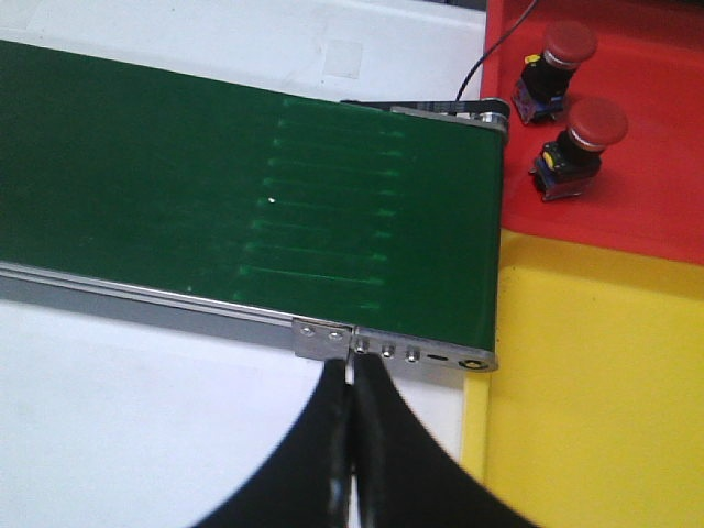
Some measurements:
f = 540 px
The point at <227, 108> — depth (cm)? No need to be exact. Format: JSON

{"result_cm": 34}

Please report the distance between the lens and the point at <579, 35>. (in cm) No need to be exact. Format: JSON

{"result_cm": 39}

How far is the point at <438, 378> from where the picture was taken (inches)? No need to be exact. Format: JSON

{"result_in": 14}

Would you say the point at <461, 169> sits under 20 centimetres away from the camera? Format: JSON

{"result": false}

